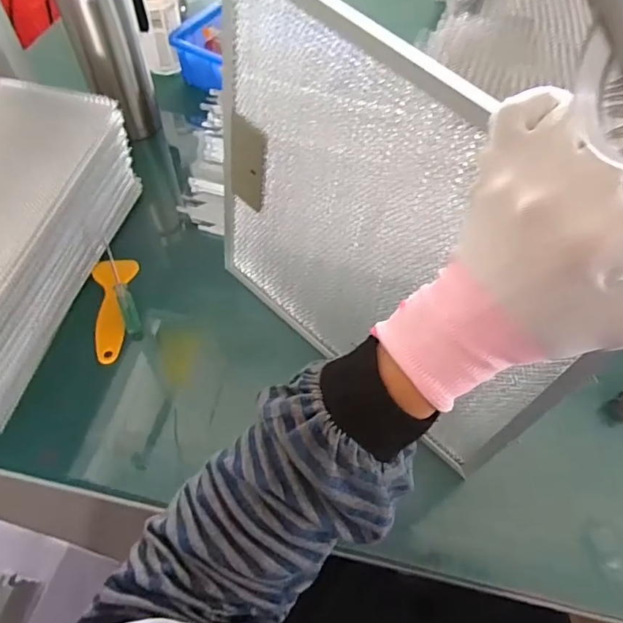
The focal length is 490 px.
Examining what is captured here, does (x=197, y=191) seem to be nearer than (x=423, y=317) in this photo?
No

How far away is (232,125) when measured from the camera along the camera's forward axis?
415 mm

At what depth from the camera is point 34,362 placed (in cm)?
49.4

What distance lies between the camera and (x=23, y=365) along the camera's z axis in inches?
18.66

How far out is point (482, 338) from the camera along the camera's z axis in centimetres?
21.8

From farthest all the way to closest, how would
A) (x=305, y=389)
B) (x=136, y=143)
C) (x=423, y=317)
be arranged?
(x=136, y=143) > (x=305, y=389) > (x=423, y=317)

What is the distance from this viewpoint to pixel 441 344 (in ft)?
0.744

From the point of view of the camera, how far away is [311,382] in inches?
10.31

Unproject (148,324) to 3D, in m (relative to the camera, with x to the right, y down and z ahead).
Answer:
(-0.377, 0.027, 1.152)

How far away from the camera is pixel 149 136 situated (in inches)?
27.68

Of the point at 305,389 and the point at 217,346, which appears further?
the point at 217,346

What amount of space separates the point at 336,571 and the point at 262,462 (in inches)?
11.94

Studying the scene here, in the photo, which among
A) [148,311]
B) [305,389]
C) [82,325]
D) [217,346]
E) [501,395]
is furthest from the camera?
[217,346]

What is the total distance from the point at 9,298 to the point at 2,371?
0.222 ft

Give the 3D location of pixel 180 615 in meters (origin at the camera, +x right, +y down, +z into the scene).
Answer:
(-0.064, 0.147, 0.251)

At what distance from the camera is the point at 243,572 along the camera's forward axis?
0.250 meters

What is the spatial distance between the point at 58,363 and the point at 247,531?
0.408 meters

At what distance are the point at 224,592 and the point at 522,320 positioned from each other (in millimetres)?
194

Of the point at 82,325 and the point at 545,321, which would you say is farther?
the point at 82,325

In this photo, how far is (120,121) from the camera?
1.682ft

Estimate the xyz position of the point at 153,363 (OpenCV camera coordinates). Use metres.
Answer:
(-0.387, 0.125, 1.233)

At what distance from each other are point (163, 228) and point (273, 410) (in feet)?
2.203

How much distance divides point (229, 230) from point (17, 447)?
0.311m
